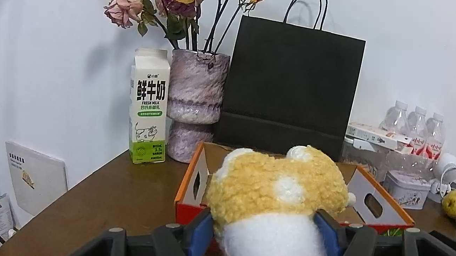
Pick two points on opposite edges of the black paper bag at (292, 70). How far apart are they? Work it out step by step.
Actual size ≈ 25.4 cm
Edges: (231, 57), (357, 85)
Size in pixels = √((357 − 231)² + (85 − 57)²) = 129 px
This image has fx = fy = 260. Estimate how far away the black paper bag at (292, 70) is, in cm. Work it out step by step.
Distance from the camera = focal length × actual size ÷ size in pixels = 260 × 25.4 ÷ 129 = 51.2 cm
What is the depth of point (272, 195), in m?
0.133
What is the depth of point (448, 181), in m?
0.597
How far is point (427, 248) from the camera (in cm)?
8.1
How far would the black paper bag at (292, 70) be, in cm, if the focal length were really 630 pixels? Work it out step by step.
Distance from the camera = focal length × actual size ÷ size in pixels = 630 × 25.4 ÷ 129 = 124.0 cm
